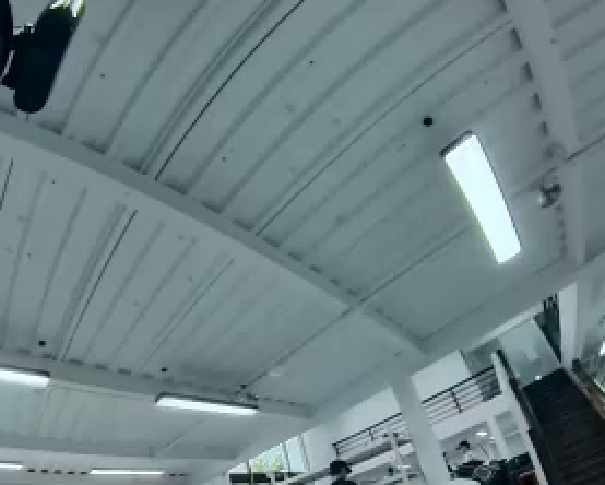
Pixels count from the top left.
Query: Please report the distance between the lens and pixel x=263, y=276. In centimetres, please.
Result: 270.7cm
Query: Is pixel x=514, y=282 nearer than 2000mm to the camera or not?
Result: No
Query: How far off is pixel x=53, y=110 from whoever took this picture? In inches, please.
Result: 63.7in
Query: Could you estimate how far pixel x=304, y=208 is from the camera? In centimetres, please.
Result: 246.0cm
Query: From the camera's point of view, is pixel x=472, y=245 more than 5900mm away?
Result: No
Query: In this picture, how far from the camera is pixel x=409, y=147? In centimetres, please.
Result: 231.0cm
